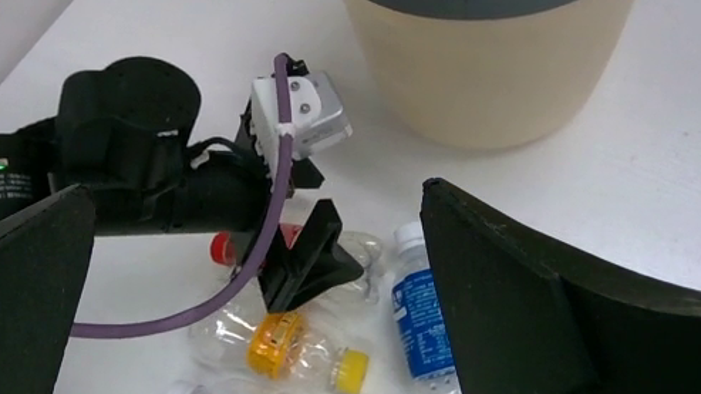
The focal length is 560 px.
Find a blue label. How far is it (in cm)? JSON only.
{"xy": [418, 315], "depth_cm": 40.8}
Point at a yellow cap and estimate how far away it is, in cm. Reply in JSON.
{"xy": [354, 361], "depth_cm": 43.4}
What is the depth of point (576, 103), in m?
0.463
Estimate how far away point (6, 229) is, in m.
0.109
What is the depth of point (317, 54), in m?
0.623
